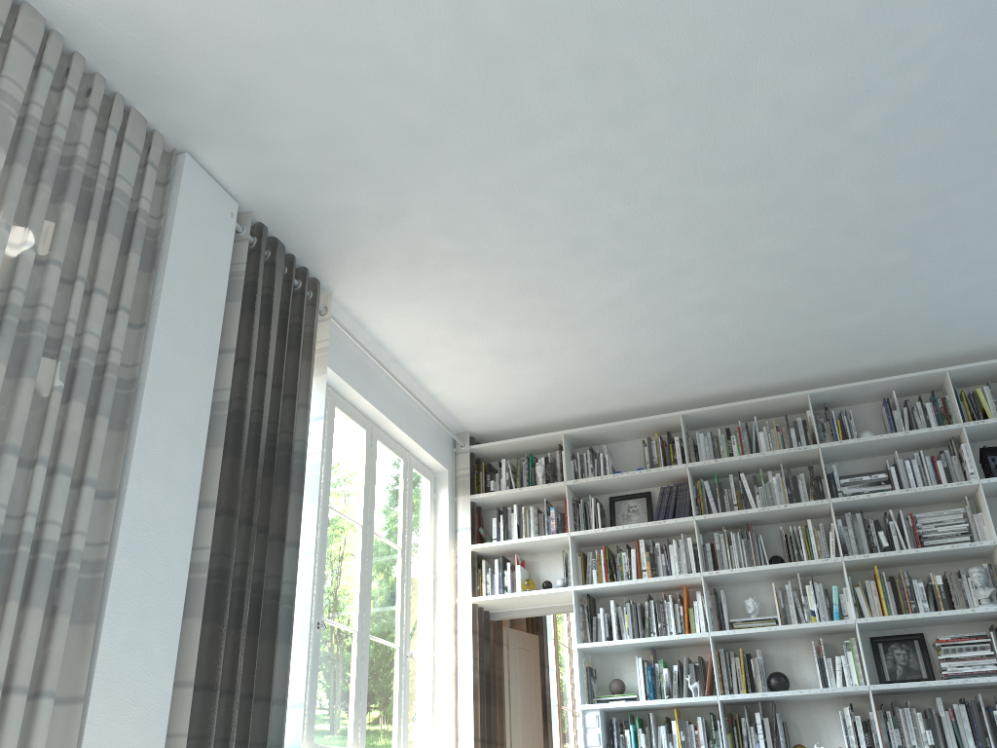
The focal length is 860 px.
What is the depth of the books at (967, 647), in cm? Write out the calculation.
Edge pixels: (937, 651), (991, 647)
Real size ~ 31.1 cm
Apparent size = sqrt((991 - 937)**2 + (651 - 647)**2) = 54 px
Depth = focal length * real size / apparent size = 860 * 31.1 / 54 = 495.3 cm
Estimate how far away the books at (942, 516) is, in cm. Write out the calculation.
Edge pixels: (914, 518), (965, 513)
Real size ~ 31.2 cm
Apparent size = sqrt((965 - 914)**2 + (518 - 513)**2) = 51 px
Depth = focal length * real size / apparent size = 860 * 31.2 / 51 = 526.1 cm
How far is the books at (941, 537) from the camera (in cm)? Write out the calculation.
Edge pixels: (919, 538), (969, 534)
Real size ~ 30.4 cm
Apparent size = sqrt((969 - 919)**2 + (538 - 534)**2) = 50 px
Depth = focal length * real size / apparent size = 860 * 30.4 / 50 = 522.9 cm
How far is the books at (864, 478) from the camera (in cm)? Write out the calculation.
Edge pixels: (839, 479), (888, 477)
Real size ~ 32.0 cm
Apparent size = sqrt((888 - 839)**2 + (479 - 477)**2) = 49 px
Depth = focal length * real size / apparent size = 860 * 32.0 / 49 = 561.6 cm
